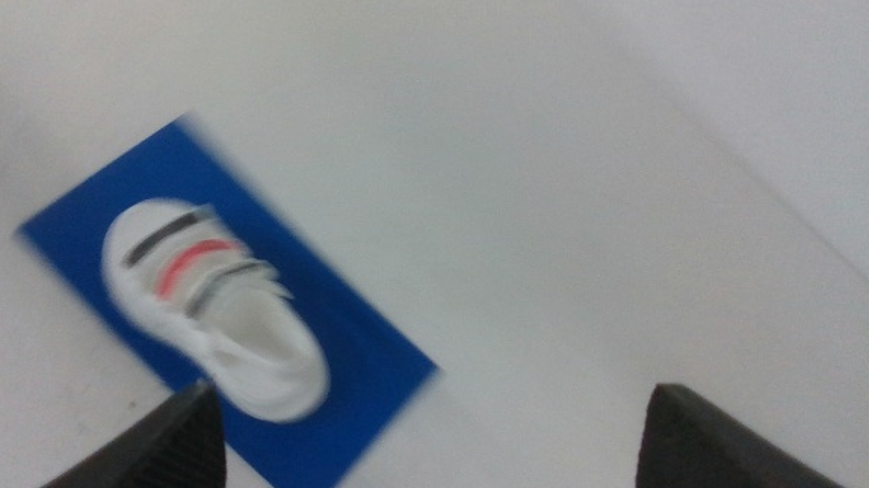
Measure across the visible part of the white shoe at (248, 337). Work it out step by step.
Physical size ≈ 13.5 cm
Endpoints: (118, 217), (320, 403)
Apparent size = √((320 − 118)² + (403 − 217)²) = 275 px
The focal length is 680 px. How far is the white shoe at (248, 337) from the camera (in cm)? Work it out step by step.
Depth = focal length × physical size ÷ apparent size = 680 × 13.5 ÷ 275 = 33.4 cm
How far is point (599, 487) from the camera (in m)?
0.371
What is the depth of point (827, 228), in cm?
48.2
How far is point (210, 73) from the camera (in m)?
0.418
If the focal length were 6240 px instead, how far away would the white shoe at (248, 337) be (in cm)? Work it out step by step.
Depth = focal length × physical size ÷ apparent size = 6240 × 13.5 ÷ 275 = 306.3 cm
